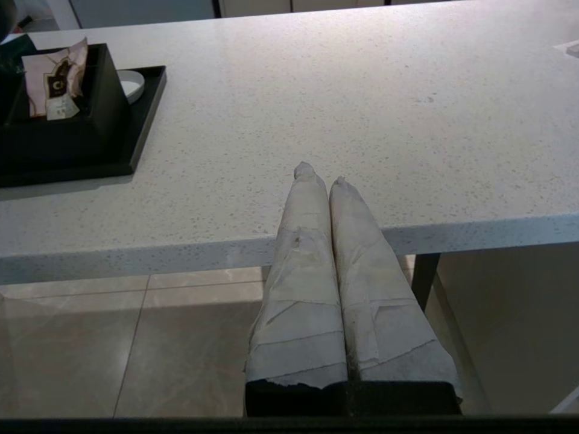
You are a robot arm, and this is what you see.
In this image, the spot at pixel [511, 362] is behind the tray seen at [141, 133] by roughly 49 cm.
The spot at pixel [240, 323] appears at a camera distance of 132 cm.
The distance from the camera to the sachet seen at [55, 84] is 40 cm.
